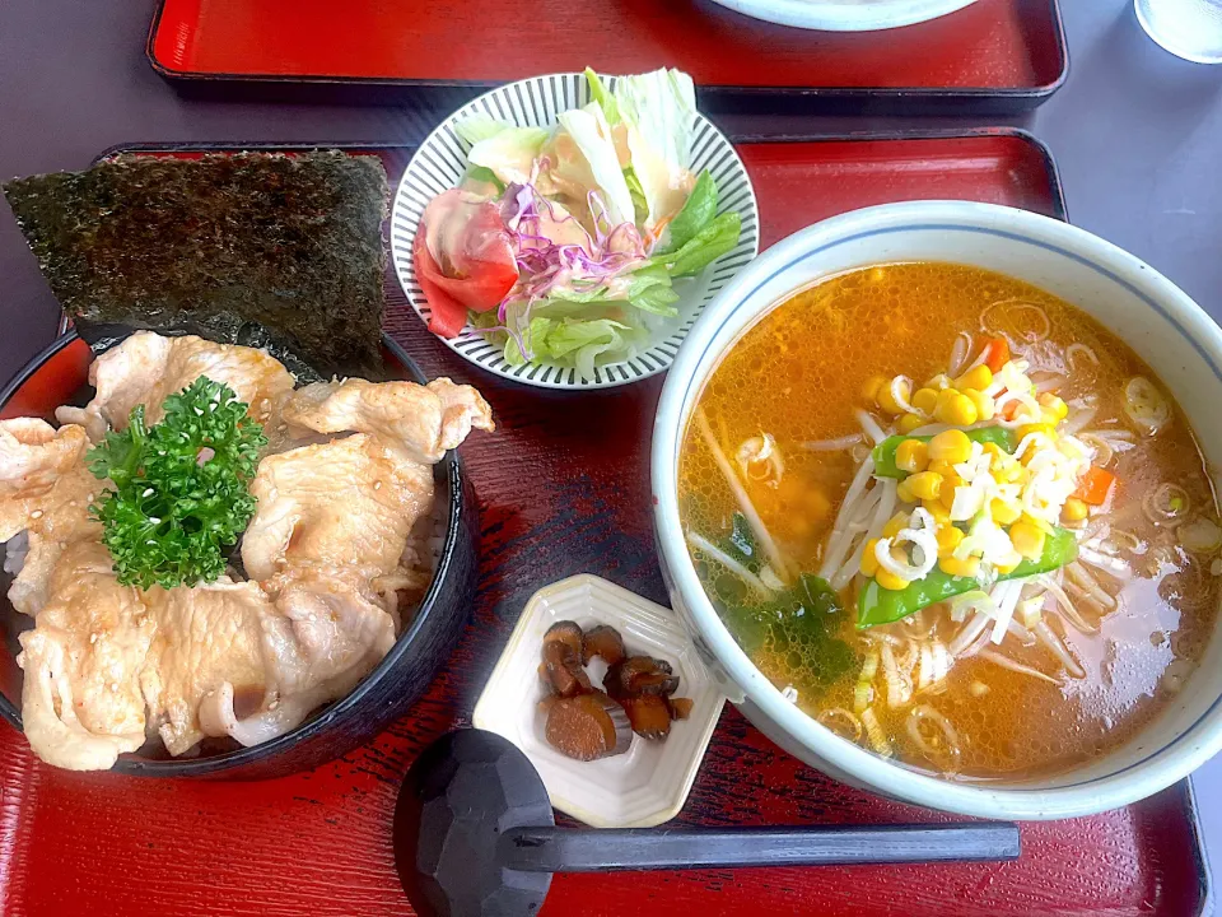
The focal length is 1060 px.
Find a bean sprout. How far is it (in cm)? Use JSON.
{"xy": [744, 499], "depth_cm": 34.9}
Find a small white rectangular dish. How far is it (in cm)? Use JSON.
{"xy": [646, 762], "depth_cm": 37.1}
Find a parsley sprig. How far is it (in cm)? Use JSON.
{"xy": [178, 488], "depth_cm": 30.1}
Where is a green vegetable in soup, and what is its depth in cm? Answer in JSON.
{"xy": [951, 587], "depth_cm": 31.6}
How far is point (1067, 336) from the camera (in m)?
0.352
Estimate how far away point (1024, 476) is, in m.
0.313
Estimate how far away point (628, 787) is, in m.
0.368
